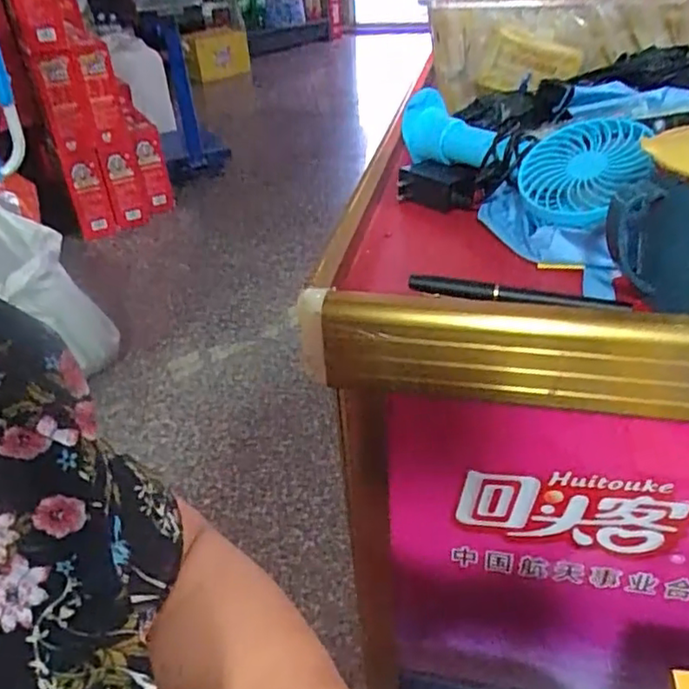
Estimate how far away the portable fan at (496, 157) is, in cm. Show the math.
Edges: (401, 132), (645, 171)
True size ≈ 20.7 cm
Size in the image = √((645 − 401)² + (171 − 132)²) = 247 px
Focal length ≈ 640 px
Distance = focal length × true size ÷ size in the image = 640 × 20.7 ÷ 247 = 53.6 cm
